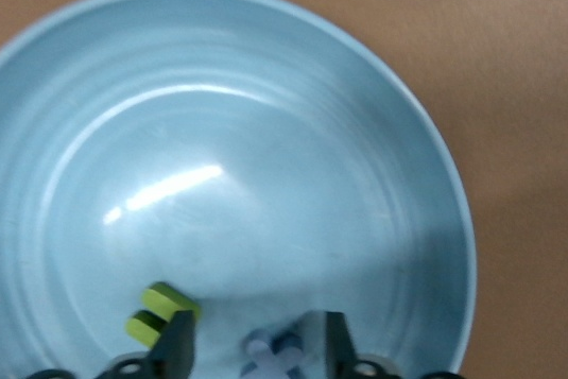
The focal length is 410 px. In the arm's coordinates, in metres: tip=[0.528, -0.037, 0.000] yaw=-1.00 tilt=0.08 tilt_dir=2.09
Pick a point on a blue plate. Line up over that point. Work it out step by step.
Blue plate: at (207, 124)
Spot straight below the gripper: (257, 348)
Gap right in the picture ≈ -0.017 m
Gap up in the picture ≈ 0.088 m
Picture right, in the arm's axes = (cos(yaw), sin(yaw)) = (cos(-1.00), sin(-1.00)) = (0.540, -0.841)
Picture up, in the arm's axes = (-sin(yaw), cos(yaw)) = (0.841, 0.540)
Move = gap right × picture right + gap up × picture up = -0.017 × (0.540, -0.841) + 0.088 × (0.841, 0.540) = (0.065, 0.062) m
Target = tip + move = (0.528, -0.037) + (0.065, 0.062) = (0.593, 0.025) m
Length of the move = √(0.065² + 0.062²) = 0.090 m
Already lined up (within 0.02 m)? 0.090 ≥ 0.02, so no
